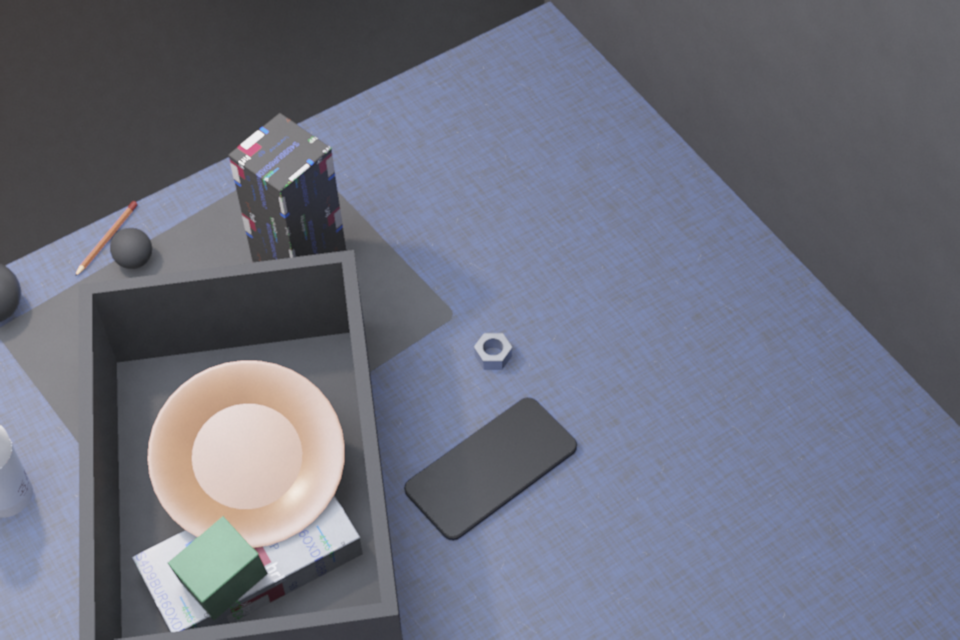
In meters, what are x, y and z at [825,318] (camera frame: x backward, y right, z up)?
(-1.679, 0.346, 0.002)

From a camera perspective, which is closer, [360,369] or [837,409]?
[360,369]

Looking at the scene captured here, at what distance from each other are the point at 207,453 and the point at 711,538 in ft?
1.538

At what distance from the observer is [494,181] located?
1.791 m

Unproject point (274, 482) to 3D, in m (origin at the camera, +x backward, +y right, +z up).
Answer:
(-1.532, -0.188, -0.148)

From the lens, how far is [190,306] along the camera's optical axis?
1.607 metres

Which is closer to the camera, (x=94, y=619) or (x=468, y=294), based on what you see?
(x=94, y=619)

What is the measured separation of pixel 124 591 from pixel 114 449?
0.462 ft

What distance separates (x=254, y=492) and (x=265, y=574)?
0.085 m

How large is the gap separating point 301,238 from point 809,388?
514mm

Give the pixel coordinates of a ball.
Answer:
(131, 248)

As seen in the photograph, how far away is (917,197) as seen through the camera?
1.482m

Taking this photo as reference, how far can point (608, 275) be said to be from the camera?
1716mm

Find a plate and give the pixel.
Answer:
[246, 451]

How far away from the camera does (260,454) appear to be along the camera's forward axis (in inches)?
60.66

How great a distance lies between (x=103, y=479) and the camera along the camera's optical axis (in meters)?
1.504

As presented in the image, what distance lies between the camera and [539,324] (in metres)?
1.683

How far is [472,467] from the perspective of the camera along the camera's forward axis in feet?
5.186
